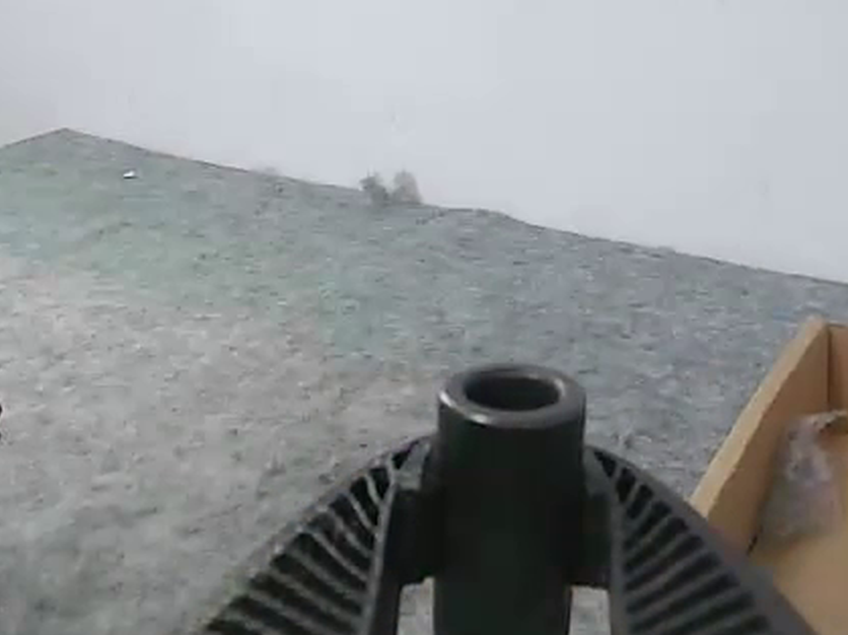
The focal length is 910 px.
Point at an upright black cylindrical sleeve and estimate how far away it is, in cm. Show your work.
Position in the image: (508, 567)
Edge pixels: (433, 517), (585, 517)
Size in the image = 585 - 433 = 152 px
Physical size ~ 2.0 cm
Depth = focal length * physical size / size in the image = 910 * 2.0 / 152 = 12.0 cm
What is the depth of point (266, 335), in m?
0.409
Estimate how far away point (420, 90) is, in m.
0.551
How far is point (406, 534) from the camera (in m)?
0.114
